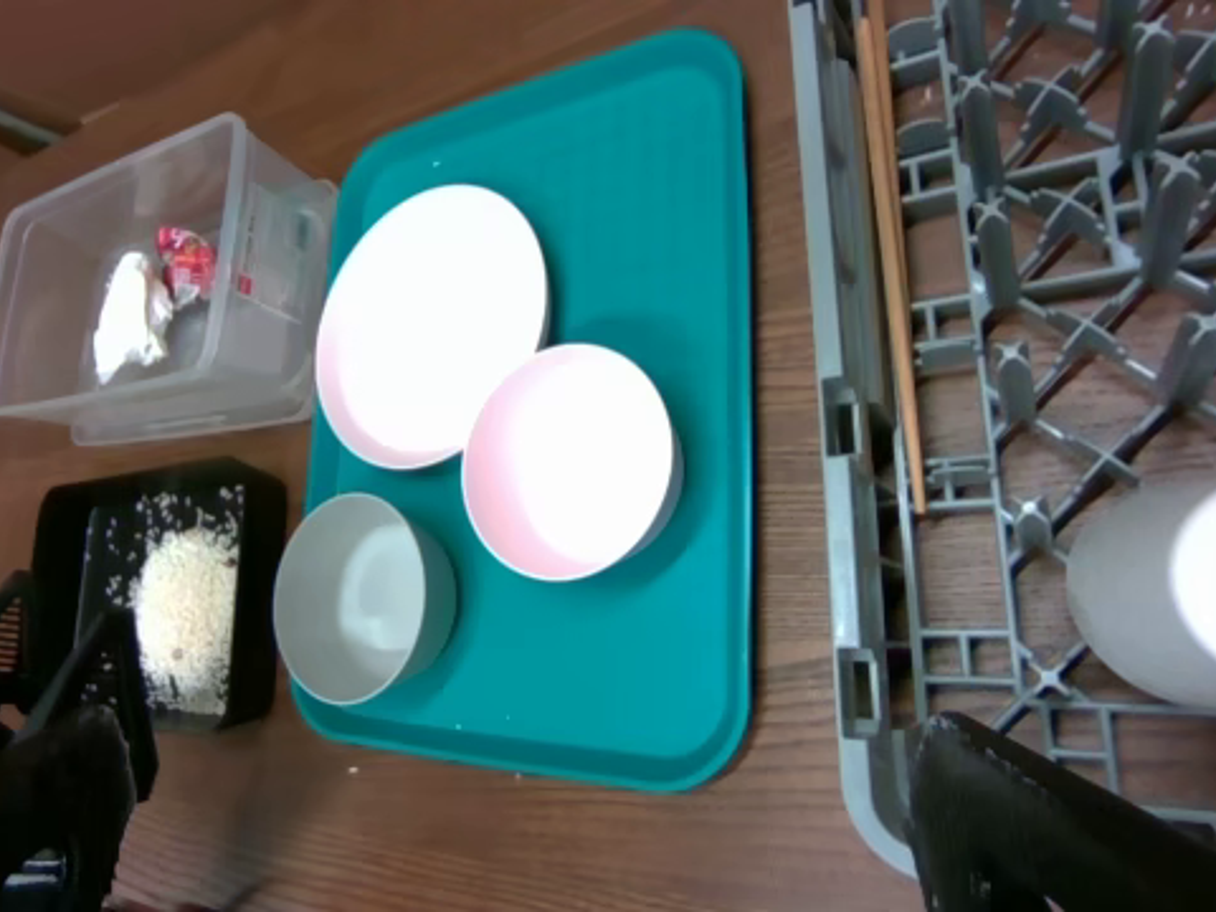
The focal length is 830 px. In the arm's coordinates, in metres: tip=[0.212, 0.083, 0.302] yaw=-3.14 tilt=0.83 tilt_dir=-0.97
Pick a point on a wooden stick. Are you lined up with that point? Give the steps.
Wooden stick: pixel (882, 198)
Where the gripper would land if lowered vertically: (857, 685)
Offset right in the image ~ 0.016 m
Offset up in the image ~ 0.210 m
Image right, in the arm's axes = (cos(yaw), sin(yaw)) = (cos(-3.14), sin(-3.14)) = (-1.000, -0.002)
Image up, in the arm's axes = (-sin(yaw), cos(yaw)) = (0.002, -1.000)
Move = offset right * image right + offset up * image up = 0.016 * (-1.000, -0.002) + 0.210 * (0.002, -1.000) = (-0.016, -0.210) m
Goal = tip + move = (0.212, 0.083) + (-0.016, -0.210) = (0.196, -0.127) m
Length of the move = sqrt((-0.016)**2 + (-0.210)**2) = 0.211 m
Lined up (within 0.02 m)? 0.211 >= 0.02, so no
